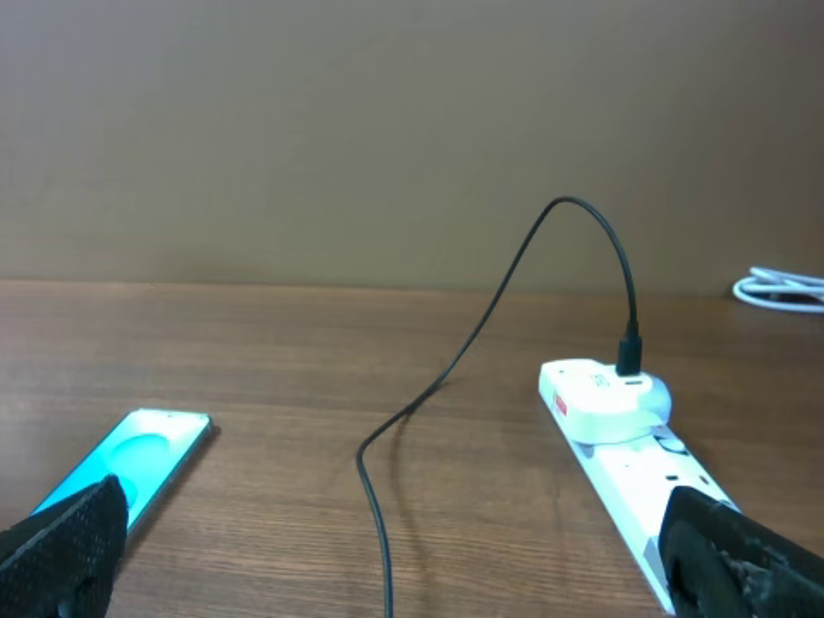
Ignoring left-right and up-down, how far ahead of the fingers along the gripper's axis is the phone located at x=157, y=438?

The phone located at x=157, y=438 is 24.5 centimeters ahead.

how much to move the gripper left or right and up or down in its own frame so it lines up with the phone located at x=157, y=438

Go 17.0 centimeters left and 17.6 centimeters down.

